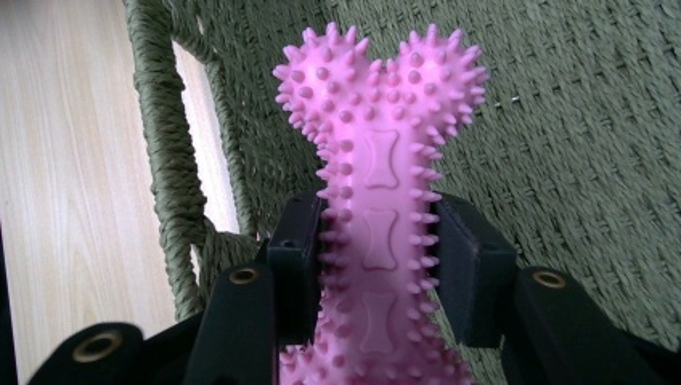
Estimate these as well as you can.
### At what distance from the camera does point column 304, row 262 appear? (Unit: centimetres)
It's roughly 6.9 cm from the lens.

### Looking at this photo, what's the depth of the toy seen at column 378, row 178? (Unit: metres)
I'd say 0.076 m.

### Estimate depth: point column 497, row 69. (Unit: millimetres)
Looks like 192 mm.

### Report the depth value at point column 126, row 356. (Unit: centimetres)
The depth is 5.1 cm.

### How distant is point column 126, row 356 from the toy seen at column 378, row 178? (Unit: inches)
Close to 2.2 in.

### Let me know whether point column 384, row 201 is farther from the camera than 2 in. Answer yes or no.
Yes.

